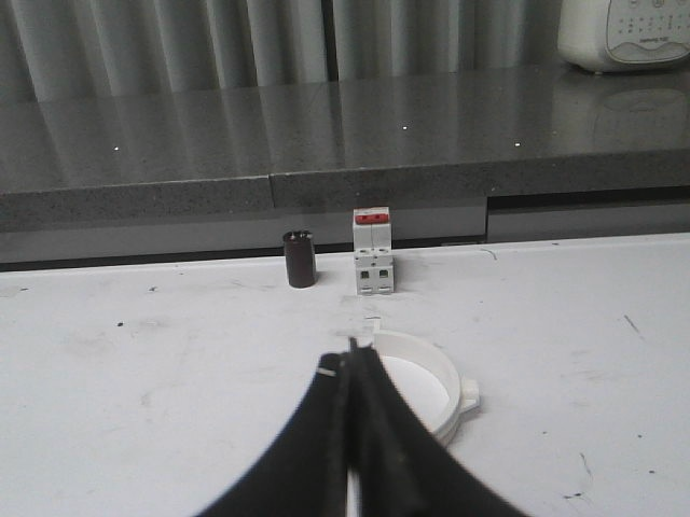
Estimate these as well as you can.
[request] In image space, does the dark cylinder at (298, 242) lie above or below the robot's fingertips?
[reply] The dark cylinder at (298, 242) appears above the robot's fingertips in the image.
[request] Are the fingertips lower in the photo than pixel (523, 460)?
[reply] No.
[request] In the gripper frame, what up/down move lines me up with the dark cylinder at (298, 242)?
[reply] The TCP, moving up or down in the gripper's own frame to center on the dark cylinder at (298, 242), needs to go 104 mm down.
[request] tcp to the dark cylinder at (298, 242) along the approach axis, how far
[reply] I'd say 376 mm.
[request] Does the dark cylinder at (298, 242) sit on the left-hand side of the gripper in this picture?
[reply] Yes
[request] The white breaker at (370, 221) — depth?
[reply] Close to 489 mm.
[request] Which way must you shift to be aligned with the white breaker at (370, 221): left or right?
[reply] Looks like right.
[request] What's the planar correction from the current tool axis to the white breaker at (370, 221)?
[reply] You'd move 21 mm to the right and 79 mm down.
